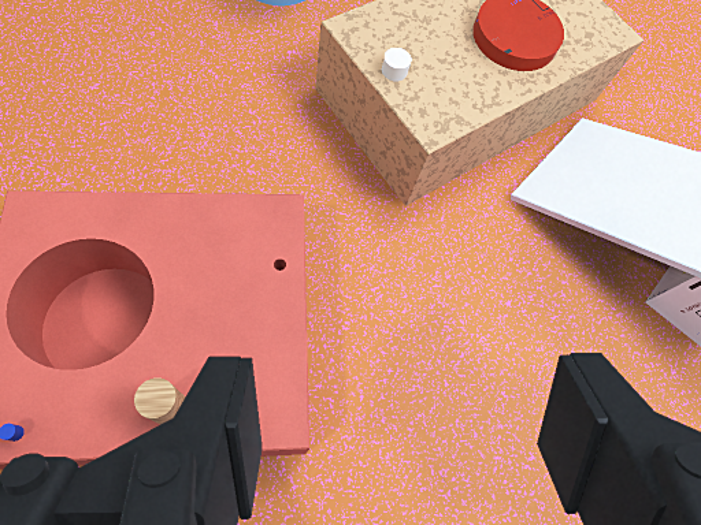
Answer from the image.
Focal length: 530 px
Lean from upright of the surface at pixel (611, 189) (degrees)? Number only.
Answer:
65
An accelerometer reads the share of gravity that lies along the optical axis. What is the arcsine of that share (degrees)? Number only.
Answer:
66
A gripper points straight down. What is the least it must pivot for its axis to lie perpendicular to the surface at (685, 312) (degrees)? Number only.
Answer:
90
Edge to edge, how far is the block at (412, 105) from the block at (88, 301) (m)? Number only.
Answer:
0.05
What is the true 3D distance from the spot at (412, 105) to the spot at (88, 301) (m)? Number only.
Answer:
0.16
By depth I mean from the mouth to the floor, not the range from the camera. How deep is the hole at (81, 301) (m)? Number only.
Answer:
0.03
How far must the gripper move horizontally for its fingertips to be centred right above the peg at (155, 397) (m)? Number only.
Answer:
0.06
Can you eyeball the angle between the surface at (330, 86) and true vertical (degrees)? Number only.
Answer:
0
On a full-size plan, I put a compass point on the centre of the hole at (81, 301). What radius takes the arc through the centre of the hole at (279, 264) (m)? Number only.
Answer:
0.07
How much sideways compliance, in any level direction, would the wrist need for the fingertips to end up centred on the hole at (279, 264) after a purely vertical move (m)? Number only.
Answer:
0.07
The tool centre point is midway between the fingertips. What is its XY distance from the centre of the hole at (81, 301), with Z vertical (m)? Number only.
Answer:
0.10
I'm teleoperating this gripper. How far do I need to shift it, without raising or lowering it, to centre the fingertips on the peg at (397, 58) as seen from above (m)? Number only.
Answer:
0.16
